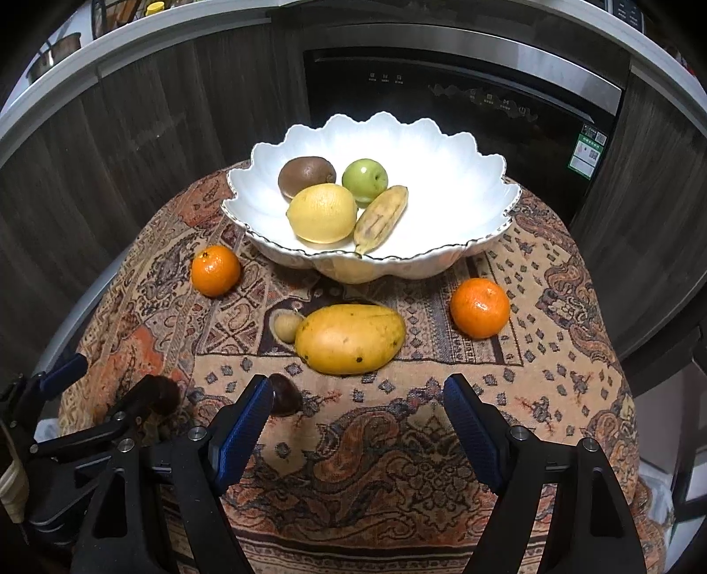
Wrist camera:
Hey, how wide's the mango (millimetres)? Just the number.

47

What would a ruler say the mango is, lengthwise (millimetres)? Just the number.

74

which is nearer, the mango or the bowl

mango

